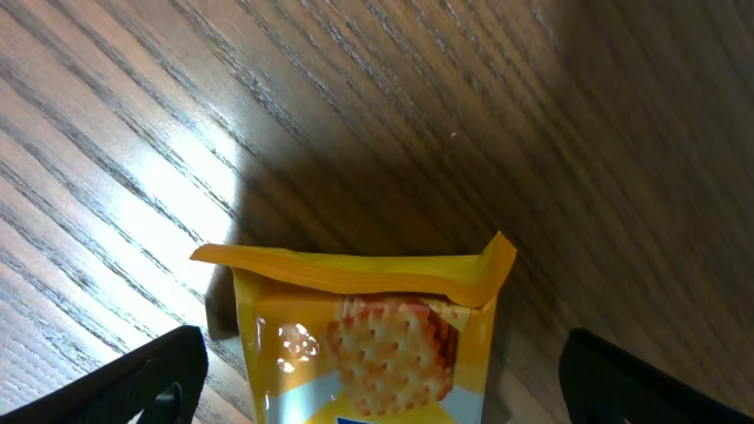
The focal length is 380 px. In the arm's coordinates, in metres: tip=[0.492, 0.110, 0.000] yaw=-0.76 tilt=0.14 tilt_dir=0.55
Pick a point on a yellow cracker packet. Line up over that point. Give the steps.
Yellow cracker packet: at (365, 328)
Where the gripper would land: (375, 348)
Offset right in the picture ≈ -0.002 m
Offset up in the picture ≈ 0.018 m
Picture right, in the arm's axes = (cos(yaw), sin(yaw)) = (cos(-0.76), sin(-0.76)) = (0.725, -0.689)
Picture up, in the arm's axes = (-sin(yaw), cos(yaw)) = (0.689, 0.725)
Move = offset right × picture right + offset up × picture up = -0.002 × (0.725, -0.689) + 0.018 × (0.689, 0.725) = (0.011, 0.014) m
Goal = tip + move = (0.492, 0.110) + (0.011, 0.014) = (0.503, 0.124) m
Length of the move = √(0.011² + 0.014²) = 0.018 m
Lined up before moving (within 0.02 m)? 0.018 < 0.02, so yes
